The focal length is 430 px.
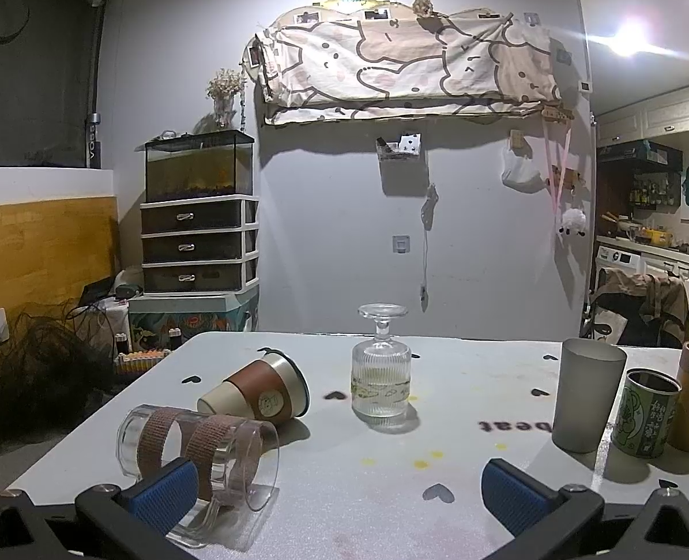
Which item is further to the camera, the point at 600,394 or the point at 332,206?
the point at 332,206

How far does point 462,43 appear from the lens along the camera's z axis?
1226 mm

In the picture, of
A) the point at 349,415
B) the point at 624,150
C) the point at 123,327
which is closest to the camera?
the point at 349,415

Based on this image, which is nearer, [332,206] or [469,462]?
[469,462]

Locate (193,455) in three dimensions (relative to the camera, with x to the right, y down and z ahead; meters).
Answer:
(-0.118, 0.132, 0.297)

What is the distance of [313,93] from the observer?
128.1 centimetres

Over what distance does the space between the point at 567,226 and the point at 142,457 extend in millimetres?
1368

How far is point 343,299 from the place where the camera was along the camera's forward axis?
4.666 ft

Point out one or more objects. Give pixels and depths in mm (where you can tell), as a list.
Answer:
- white table [376,523]: 303 mm
- stemmed glass [380,369]
- brown paper cup [258,393]: 423 mm

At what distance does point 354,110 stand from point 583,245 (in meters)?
0.87

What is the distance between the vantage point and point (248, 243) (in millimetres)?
1308

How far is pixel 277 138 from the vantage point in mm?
1357

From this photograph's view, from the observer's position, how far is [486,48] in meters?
1.22

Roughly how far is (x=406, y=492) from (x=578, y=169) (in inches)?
51.46

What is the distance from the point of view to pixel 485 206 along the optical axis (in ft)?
4.38

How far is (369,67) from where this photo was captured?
49.73 inches

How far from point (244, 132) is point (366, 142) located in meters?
0.40

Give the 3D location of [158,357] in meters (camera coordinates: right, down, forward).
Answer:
(-0.506, 0.196, 1.078)
